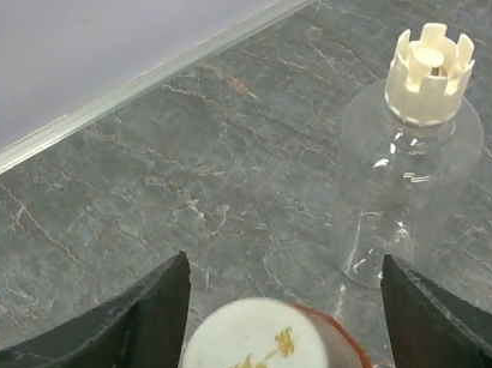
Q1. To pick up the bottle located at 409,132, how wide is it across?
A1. 67 mm

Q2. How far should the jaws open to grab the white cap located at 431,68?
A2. 30 mm

